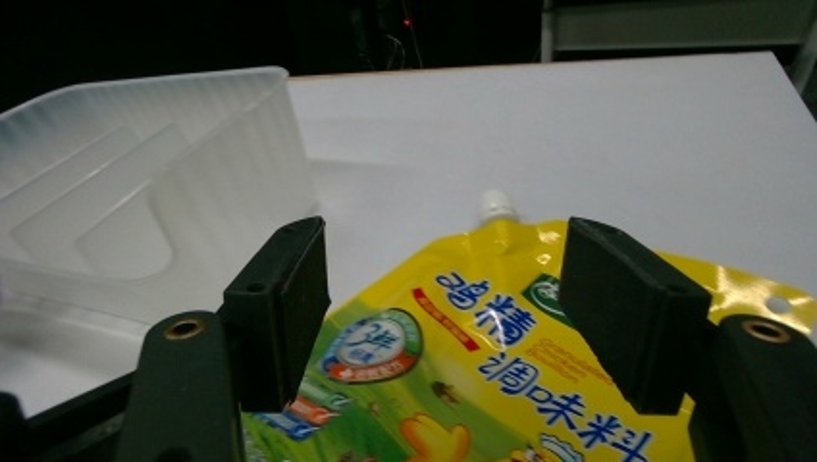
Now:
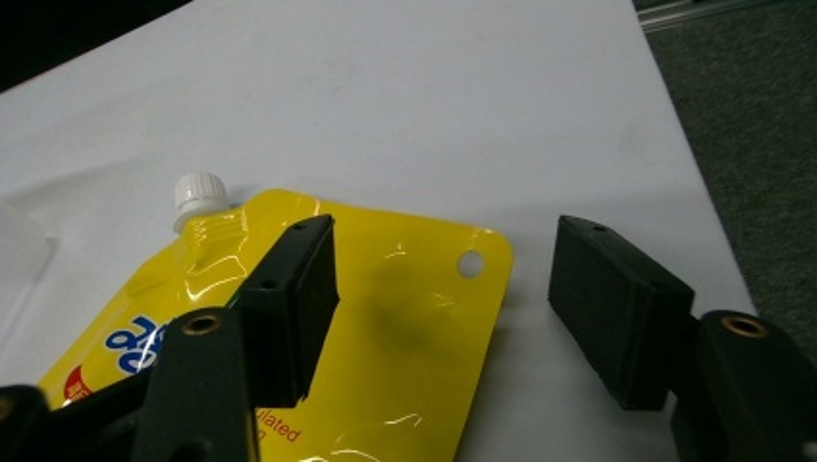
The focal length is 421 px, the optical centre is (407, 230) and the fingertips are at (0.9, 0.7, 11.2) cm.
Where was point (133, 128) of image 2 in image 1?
[383, 143]
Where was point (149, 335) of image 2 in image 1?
[463, 287]
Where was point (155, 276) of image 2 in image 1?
[454, 250]
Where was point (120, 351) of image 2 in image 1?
[445, 289]
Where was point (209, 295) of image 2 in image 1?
[517, 275]
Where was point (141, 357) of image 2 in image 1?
[461, 299]
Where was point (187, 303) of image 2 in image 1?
[498, 274]
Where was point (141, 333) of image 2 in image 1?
[457, 283]
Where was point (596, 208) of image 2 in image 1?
out of view
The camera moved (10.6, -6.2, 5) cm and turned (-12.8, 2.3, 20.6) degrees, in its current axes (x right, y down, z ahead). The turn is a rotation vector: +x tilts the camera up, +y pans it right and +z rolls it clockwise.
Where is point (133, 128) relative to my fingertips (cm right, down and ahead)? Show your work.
In image 1: (383, 143)
Lens distortion: small
Without the rotation = (383, 143) rotated by (12.8, -2.3, -20.6) degrees = (315, 59)
Parallax in x = 315 - 133 = 182 px
Pixels from centre = 315 - 407 = -92 px
Depth = (focal length * move right - pixels from centre * move ahead) / parallax = (421 * 10.6 - (-92) * 5) / 182 = (4462.6 - (-460)) / 182 = 4922.6 / 182 = 27.0 cm
Right of the camera: about -17.8 cm
Down from the camera: about -6.7 cm
From the fingertips = (right, down, depth) - fingertips = (-17.8, -6.7, 27.0) - (0.9, 0.7, 11.2) = (-18.7, -7.4, 15.8) cm
If I closed now, would that point be between the fingertips? no
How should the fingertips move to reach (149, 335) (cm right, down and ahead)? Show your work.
In image 1: (463, 287)
Lens distortion: small
Without the rotation = (463, 287) rotated by (12.8, -2.3, -20.6) degrees = (446, 174)
Parallax in x = 446 - 149 = 297 px
Pixels from centre = 446 - 407 = 39 px
Depth = (focal length * move right - pixels from centre * move ahead) / parallax = (421 * 10.6 - 39 * 5) / 297 = (4462.6 - 195) / 297 = 4267.6 / 297 = 14.4 cm
Right of the camera = (x - centre x) * depth / focal length = (149 - 407) * 14.4 / 421 = -8.8 cm
Down from the camera = (y - centre y) * depth / focal length = (335 - 230) * 14.4 / 421 = 3.6 cm
From the fingertips = (right, down, depth) - fingertips = (-8.8, 3.6, 14.4) - (0.9, 0.7, 11.2) = (-9.7, 2.9, 3.2) cm
If I closed now, would that point be between the fingertips? no
